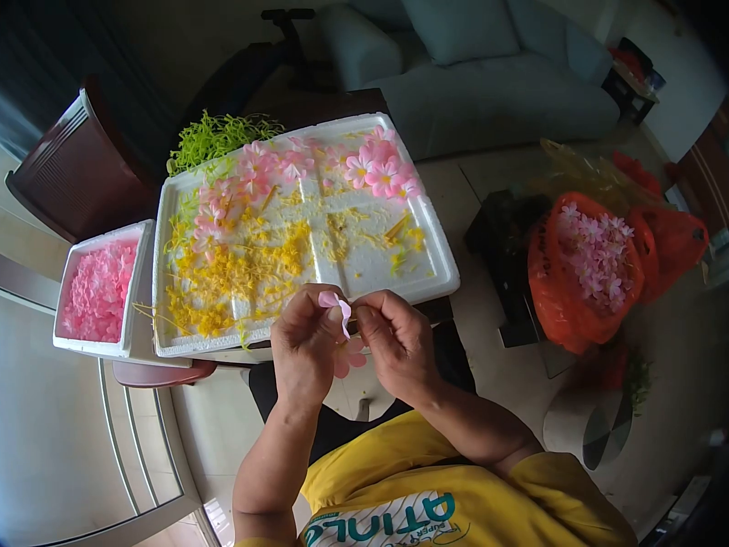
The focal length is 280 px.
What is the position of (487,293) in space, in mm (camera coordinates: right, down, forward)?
(480, 76, 1022)

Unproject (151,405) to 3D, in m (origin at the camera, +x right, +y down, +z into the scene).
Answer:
(-0.897, 0.573, 0.844)

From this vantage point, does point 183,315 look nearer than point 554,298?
Yes

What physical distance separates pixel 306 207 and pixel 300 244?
0.054m

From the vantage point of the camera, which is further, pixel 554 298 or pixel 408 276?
pixel 554 298

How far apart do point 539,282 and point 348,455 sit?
51.3 centimetres

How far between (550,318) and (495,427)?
0.392m

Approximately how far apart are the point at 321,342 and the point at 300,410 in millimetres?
66

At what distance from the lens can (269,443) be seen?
22.9 cm

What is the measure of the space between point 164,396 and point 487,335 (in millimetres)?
1405

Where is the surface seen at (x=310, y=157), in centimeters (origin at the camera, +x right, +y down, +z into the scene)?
(-7.9, -17.3, 39.0)

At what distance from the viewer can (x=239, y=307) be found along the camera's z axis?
0.318 metres

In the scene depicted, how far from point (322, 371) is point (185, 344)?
20.8 centimetres

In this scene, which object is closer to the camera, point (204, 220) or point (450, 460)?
point (450, 460)

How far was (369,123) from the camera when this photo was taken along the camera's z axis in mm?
406

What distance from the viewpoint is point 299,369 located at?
208 mm

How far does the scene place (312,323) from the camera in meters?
0.240

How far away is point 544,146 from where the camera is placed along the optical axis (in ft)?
2.532

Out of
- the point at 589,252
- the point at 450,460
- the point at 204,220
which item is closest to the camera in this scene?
the point at 450,460

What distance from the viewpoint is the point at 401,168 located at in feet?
1.188

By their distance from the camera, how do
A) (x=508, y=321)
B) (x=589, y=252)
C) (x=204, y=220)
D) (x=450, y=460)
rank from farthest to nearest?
(x=508, y=321) → (x=589, y=252) → (x=204, y=220) → (x=450, y=460)

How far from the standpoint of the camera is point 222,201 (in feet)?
1.202

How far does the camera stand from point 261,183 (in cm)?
37.6
